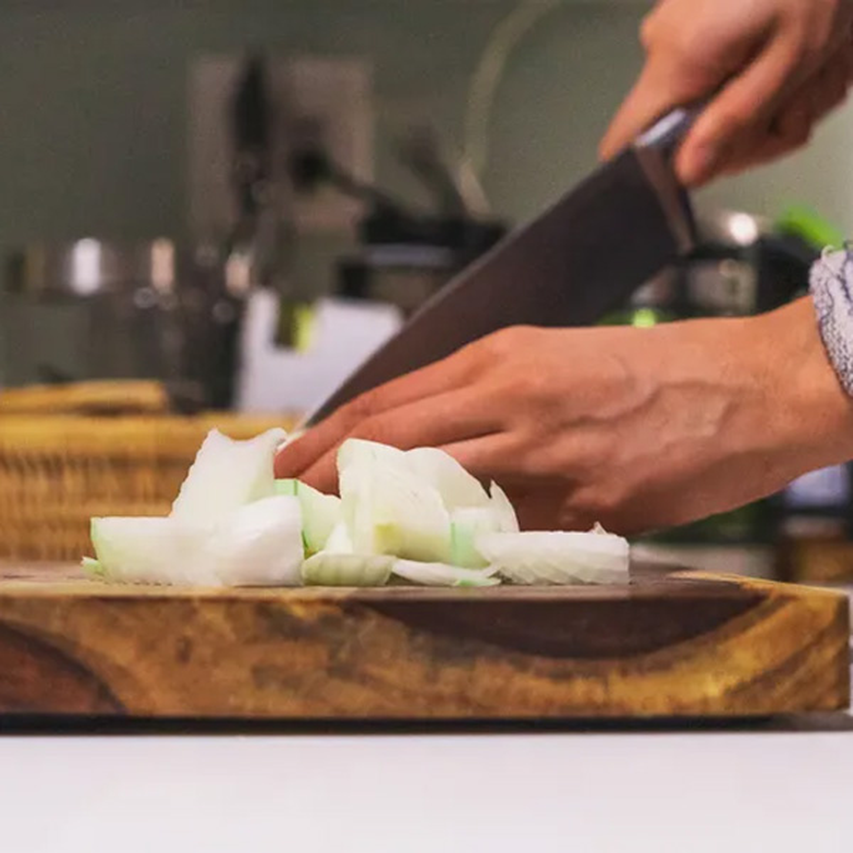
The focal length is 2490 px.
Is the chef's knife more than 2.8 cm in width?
Yes.
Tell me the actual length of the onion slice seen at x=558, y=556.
4.7 cm.
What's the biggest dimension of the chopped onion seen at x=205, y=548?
6.4 cm.
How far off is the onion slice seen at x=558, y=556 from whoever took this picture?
78.6 cm.
